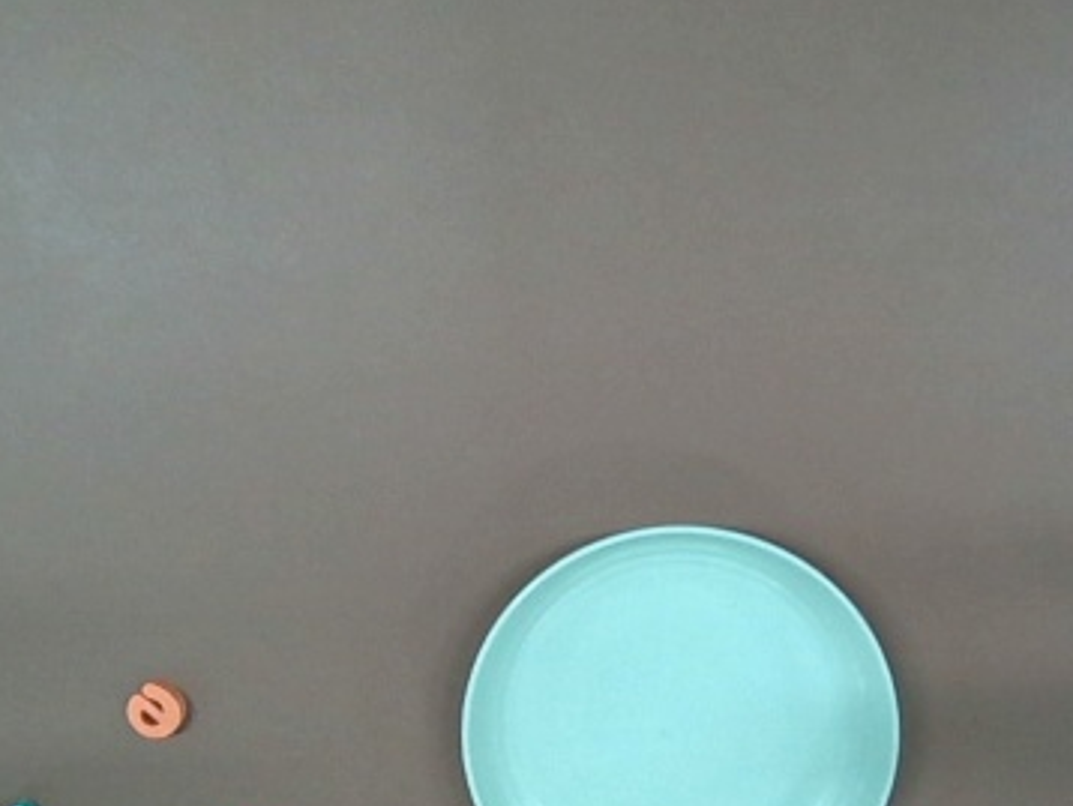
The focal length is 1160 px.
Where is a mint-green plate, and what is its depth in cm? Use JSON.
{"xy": [678, 714], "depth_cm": 54.7}
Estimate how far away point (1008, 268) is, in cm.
51.0
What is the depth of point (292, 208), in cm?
50.7
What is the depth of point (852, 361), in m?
0.519
